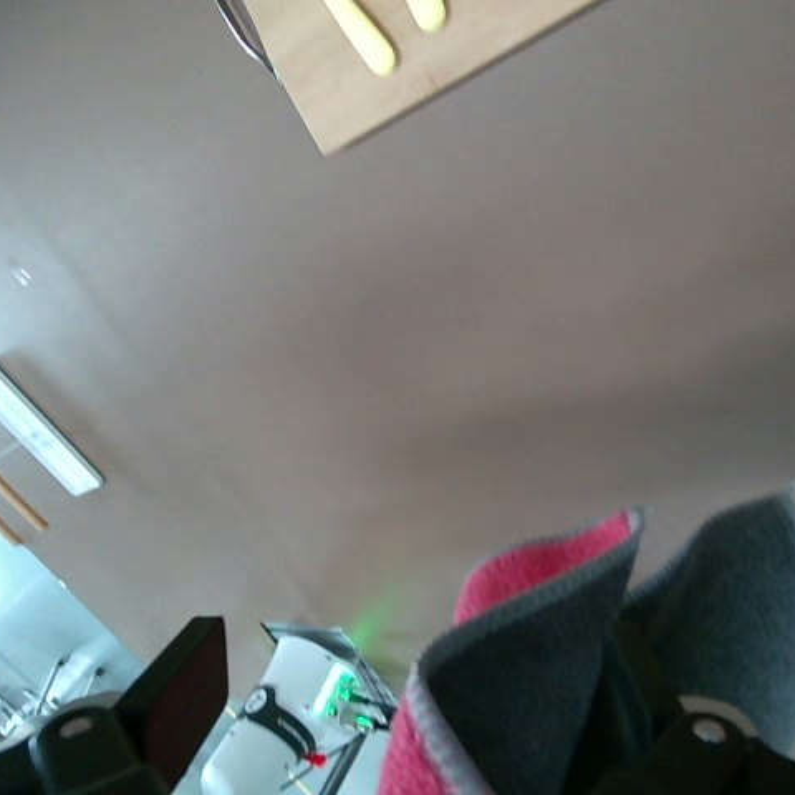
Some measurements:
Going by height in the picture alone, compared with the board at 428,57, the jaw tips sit lower.
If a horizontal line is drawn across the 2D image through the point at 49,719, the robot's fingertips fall above it.
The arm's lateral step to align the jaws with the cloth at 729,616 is 8.9 centimeters right.
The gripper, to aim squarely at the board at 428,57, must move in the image up.
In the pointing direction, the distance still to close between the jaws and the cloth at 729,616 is 2.1 centimeters.
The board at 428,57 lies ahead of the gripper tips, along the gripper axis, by 29.5 centimeters.
